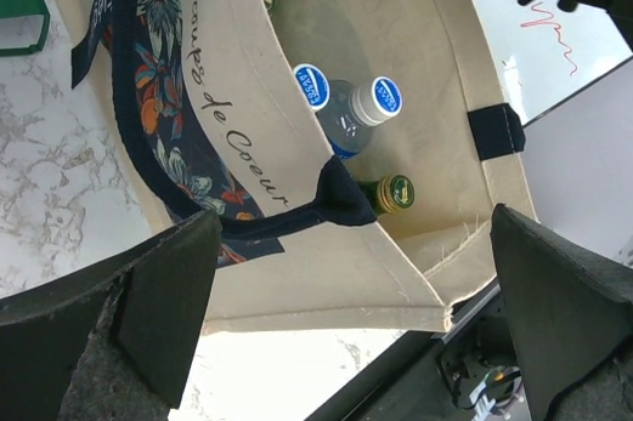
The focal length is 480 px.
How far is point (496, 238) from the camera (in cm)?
14.4
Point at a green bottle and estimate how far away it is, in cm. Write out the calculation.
Location: (390, 195)
Edge pixels: (384, 178), (392, 213)
Span in the image = √((392 - 384)² + (213 - 178)²) = 36 px
Physical span ≈ 2.5 cm
Distance from the camera = focal length · physical span / span in the image = 480 · 2.5 / 36 = 33.3 cm
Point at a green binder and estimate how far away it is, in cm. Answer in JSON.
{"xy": [4, 7], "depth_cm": 30.5}
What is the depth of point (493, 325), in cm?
63.5
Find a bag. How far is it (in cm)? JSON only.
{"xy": [220, 130], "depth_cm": 27.4}
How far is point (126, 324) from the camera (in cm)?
9.0
